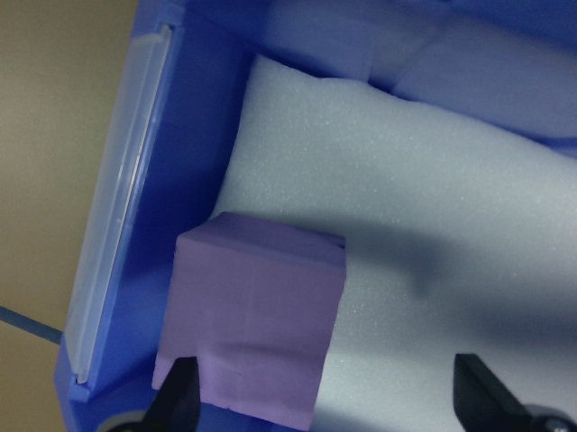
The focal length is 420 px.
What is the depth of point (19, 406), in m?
0.272
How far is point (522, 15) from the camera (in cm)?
7.8
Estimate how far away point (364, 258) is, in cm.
20.0
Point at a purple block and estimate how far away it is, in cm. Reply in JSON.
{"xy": [257, 283], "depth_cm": 14.2}
